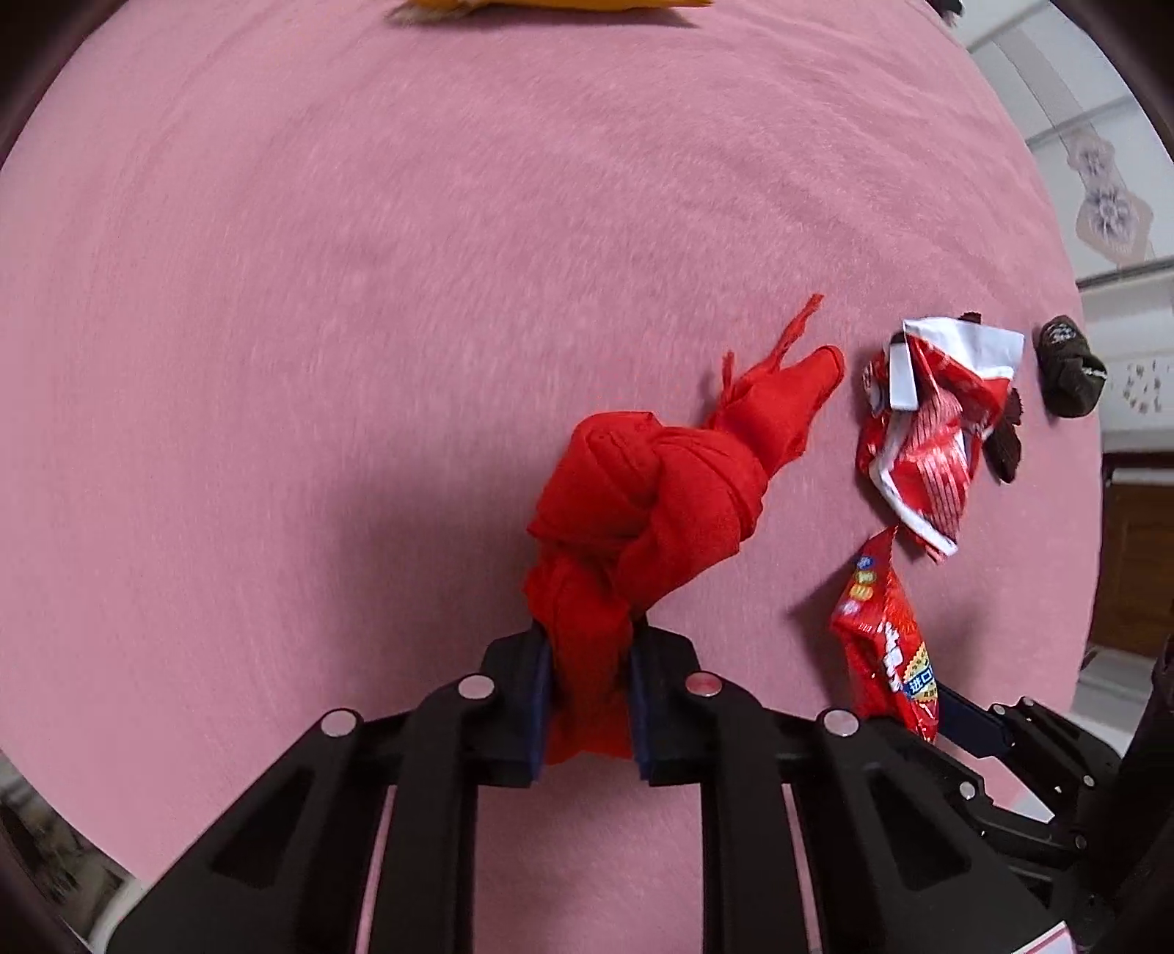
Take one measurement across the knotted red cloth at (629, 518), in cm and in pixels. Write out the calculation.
True size ≈ 3.7 cm
Edge pixels: (552, 474), (712, 567)
Size in the image = √((712 − 552)² + (567 − 474)²) = 185 px
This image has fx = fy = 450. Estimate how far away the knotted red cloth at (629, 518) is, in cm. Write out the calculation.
Depth = focal length × true size ÷ size in the image = 450 × 3.7 ÷ 185 = 9.0 cm
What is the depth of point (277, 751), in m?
0.10
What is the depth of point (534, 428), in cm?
11.5
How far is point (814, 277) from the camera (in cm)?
13.2
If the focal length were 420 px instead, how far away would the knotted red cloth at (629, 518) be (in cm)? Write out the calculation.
Depth = focal length × true size ÷ size in the image = 420 × 3.7 ÷ 185 = 8.4 cm
